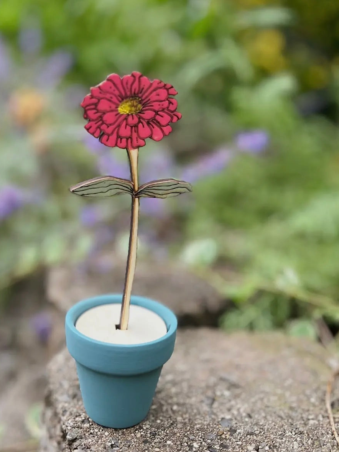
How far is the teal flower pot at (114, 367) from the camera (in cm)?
31.5
